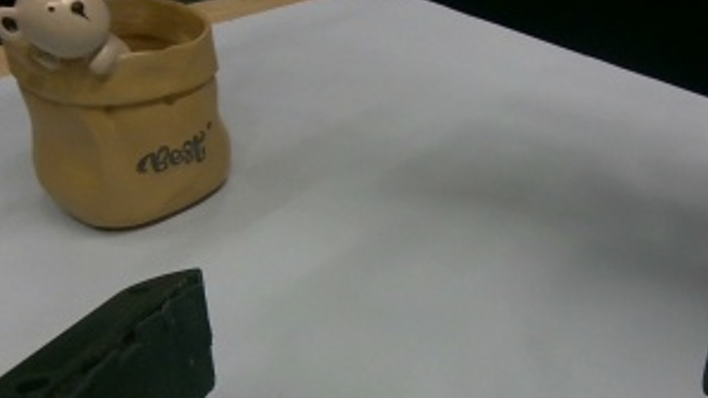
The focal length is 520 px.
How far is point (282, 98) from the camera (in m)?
0.349
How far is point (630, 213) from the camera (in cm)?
30.5
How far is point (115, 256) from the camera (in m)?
0.225
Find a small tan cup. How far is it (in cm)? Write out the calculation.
Location: (127, 127)
Opposite edges: (34, 134), (216, 88)
Size in the image = √((216 − 34)² + (134 − 88)²) = 188 px
Real size ≈ 7.6 cm
Distance from the camera = focal length × real size / size in the image = 520 × 7.6 / 188 = 21.0 cm
